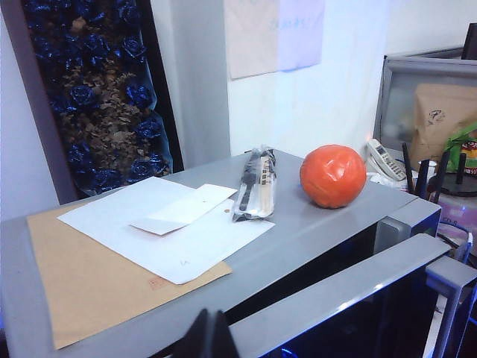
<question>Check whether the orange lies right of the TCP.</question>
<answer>Yes</answer>
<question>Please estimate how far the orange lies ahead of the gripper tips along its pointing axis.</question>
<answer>10.4 inches</answer>
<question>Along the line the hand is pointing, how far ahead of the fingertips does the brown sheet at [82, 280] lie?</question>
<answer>6.0 inches</answer>
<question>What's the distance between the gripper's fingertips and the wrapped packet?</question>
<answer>14.3 inches</answer>
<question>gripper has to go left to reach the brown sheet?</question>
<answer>Yes</answer>
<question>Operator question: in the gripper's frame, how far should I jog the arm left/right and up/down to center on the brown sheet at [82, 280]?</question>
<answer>Left by 5.3 inches, then down by 5.6 inches</answer>
